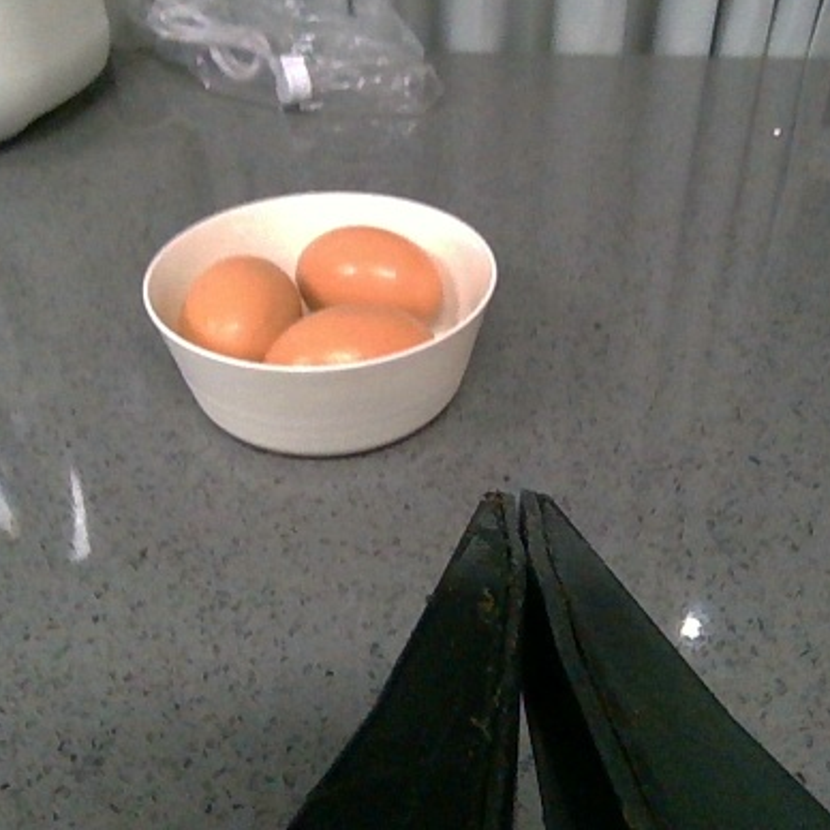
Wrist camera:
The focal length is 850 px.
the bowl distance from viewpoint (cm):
26
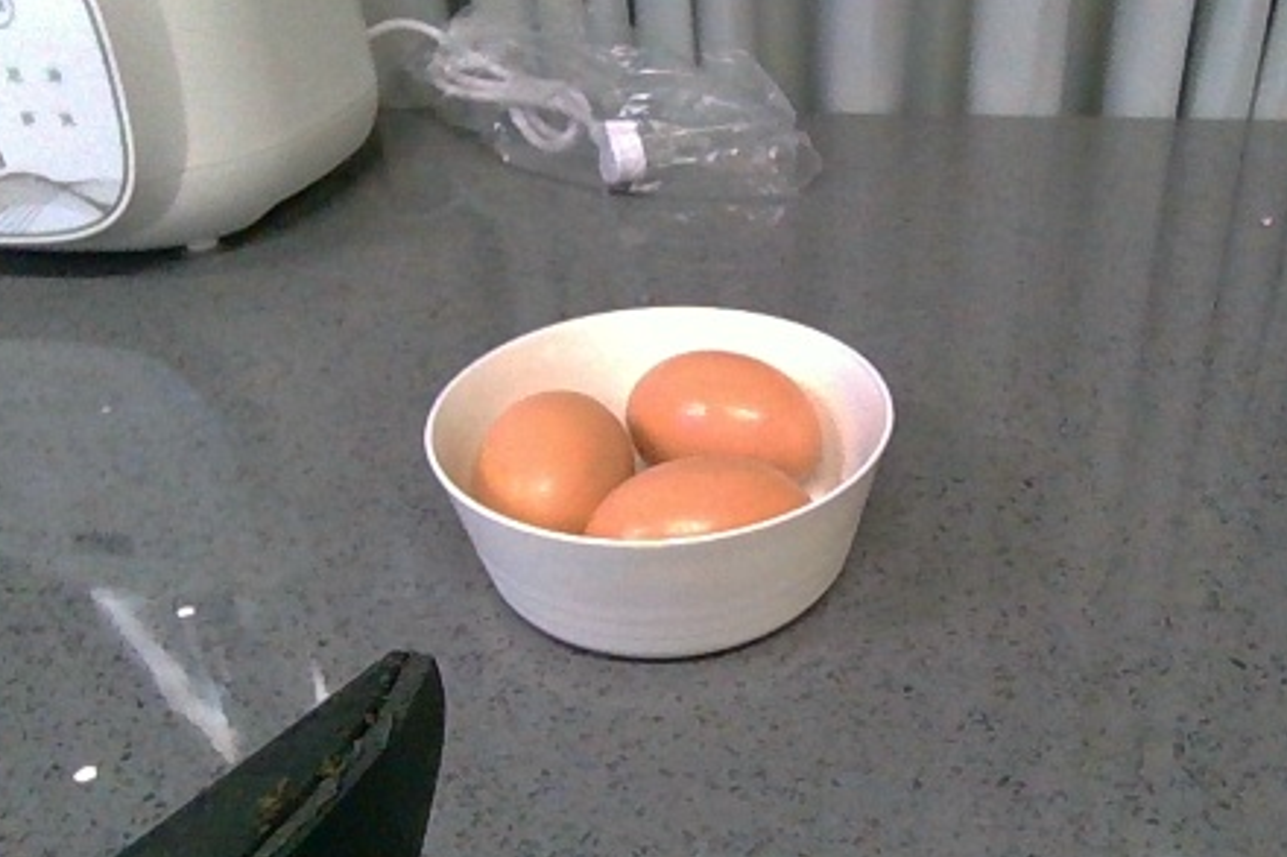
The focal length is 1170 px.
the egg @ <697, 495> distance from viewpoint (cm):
27
